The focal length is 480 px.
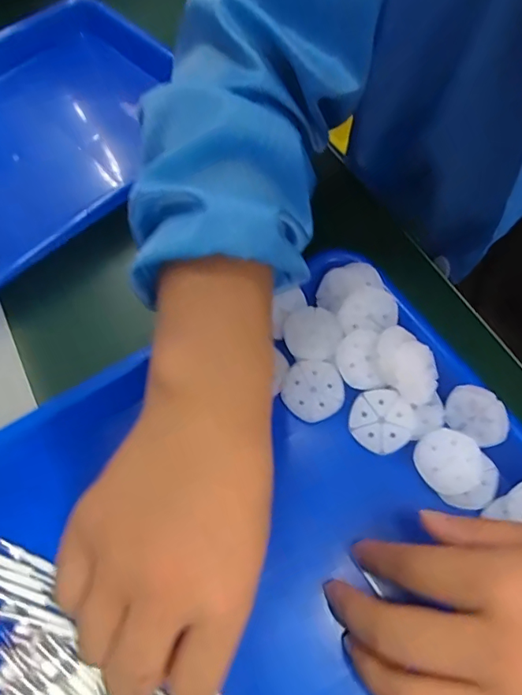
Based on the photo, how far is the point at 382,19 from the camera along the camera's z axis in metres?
0.250

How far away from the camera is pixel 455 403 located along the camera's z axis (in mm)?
291

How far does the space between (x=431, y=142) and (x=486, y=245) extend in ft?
0.234

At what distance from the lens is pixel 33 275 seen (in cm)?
36.9

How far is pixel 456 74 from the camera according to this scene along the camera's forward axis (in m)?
0.256

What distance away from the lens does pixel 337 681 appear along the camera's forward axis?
253mm

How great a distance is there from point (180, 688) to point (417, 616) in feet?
0.350

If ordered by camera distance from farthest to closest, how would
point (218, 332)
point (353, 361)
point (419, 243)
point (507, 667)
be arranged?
1. point (419, 243)
2. point (353, 361)
3. point (218, 332)
4. point (507, 667)

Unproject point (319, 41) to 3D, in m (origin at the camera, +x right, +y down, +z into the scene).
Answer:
(0.031, -0.161, 0.258)

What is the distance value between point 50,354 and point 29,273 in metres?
0.064

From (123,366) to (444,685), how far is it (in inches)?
9.15

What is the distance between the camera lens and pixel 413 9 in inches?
9.53

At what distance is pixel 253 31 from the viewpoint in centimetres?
25.9

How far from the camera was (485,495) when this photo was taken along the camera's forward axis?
0.906 ft

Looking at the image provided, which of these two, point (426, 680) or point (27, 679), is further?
point (27, 679)

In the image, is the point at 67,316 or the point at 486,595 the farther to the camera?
the point at 67,316

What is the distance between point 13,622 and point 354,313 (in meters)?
0.262

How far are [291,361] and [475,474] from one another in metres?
0.129

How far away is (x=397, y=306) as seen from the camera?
1.025 feet

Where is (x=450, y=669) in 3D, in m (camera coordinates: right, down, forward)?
(0.076, 0.129, 0.190)

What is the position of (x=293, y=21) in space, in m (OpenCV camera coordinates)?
(0.017, -0.169, 0.255)

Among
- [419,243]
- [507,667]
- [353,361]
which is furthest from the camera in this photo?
[419,243]

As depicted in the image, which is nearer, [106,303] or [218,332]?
[218,332]
